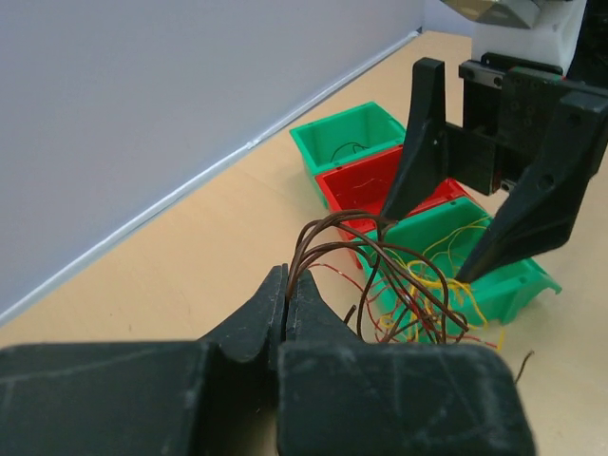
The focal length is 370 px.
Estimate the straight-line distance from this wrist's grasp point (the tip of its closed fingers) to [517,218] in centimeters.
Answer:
13.7

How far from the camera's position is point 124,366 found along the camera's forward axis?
0.110ft

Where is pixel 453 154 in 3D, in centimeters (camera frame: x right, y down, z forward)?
(11.0, -5.9, 27.9)

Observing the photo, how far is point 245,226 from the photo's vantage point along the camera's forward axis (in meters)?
0.555

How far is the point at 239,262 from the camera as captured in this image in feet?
1.674

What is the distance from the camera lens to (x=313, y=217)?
1.772ft

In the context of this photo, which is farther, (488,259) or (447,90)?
(447,90)

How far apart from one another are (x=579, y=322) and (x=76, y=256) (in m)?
0.674

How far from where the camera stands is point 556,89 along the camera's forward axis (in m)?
0.191

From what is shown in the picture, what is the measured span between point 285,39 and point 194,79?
0.624 ft

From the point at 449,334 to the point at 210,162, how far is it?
0.492 meters

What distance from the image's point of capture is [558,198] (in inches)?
8.20

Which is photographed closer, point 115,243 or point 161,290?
point 161,290

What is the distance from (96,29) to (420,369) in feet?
1.888

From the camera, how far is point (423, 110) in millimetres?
247

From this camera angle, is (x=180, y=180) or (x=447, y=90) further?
(x=447, y=90)

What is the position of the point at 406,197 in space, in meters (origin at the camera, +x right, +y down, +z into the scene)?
(0.073, -0.027, 0.274)

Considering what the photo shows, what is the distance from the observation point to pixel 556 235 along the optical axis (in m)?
0.231

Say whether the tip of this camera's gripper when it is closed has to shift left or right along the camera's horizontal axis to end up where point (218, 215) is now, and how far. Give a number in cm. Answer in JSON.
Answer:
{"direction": "left", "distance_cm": 13.1}

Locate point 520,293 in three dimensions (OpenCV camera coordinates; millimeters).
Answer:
(202, 56, 349)

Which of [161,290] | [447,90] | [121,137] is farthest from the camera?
[447,90]

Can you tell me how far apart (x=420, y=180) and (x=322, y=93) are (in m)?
0.554

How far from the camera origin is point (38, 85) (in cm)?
44.9

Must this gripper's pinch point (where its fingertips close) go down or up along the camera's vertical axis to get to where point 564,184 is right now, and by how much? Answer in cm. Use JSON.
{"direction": "up", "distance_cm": 4.2}

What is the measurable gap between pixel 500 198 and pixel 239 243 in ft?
1.198

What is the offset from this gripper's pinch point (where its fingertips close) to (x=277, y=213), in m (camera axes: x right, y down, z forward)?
(-0.038, -0.046, 0.412)

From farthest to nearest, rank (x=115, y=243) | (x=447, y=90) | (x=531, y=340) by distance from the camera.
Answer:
(x=447, y=90) > (x=115, y=243) > (x=531, y=340)
